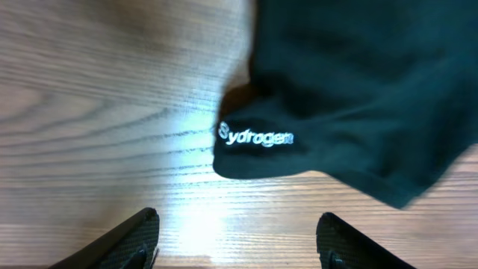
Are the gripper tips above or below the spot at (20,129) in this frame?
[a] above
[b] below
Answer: [b] below
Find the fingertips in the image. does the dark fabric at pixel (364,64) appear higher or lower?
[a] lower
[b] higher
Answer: [b] higher
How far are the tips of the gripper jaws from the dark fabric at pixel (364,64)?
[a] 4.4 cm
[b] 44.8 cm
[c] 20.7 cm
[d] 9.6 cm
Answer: [d] 9.6 cm
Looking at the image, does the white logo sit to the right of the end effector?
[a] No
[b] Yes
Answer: [b] Yes
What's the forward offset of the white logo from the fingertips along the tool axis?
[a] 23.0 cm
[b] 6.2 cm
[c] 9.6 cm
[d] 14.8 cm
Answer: [b] 6.2 cm
